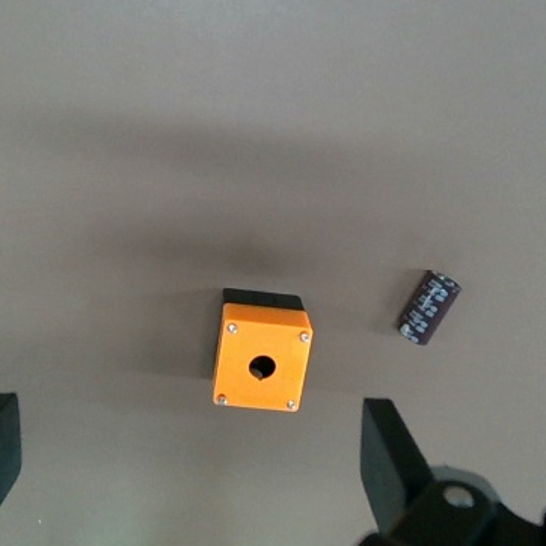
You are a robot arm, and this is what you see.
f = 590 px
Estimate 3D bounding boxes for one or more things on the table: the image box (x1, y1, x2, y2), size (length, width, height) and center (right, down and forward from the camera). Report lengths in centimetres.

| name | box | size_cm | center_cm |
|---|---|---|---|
| orange plastic box | [213, 288, 314, 412] | [8.2, 7.2, 6.2] | [-1.2, 6.0, 50.9] |
| black cylindrical capacitor | [400, 271, 462, 345] | [6.2, 2.4, 2.9] | [13.3, 2.6, 52.9] |

